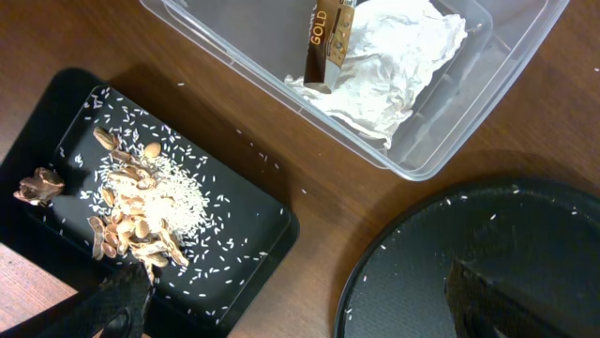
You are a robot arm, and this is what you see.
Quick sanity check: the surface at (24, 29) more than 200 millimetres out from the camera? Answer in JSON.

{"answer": true}

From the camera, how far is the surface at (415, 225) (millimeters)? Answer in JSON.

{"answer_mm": 329}

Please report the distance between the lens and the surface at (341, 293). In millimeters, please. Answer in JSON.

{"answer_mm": 317}

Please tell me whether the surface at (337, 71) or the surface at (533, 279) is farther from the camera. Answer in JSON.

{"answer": "surface at (533, 279)"}

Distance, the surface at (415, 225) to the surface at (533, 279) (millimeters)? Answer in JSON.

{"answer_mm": 149}

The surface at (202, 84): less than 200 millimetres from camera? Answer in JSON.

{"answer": false}

